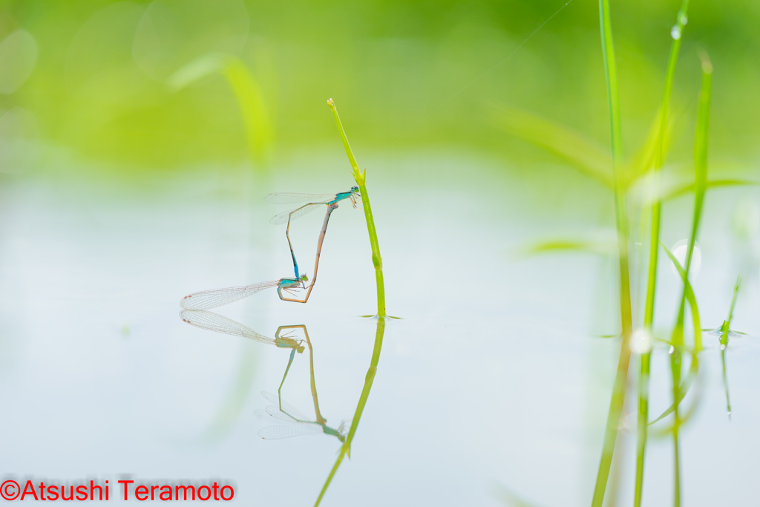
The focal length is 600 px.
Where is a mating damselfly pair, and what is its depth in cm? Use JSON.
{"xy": [284, 282], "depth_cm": 10.1}
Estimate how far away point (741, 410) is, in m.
0.067
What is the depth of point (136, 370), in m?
0.075
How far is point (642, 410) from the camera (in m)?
0.066
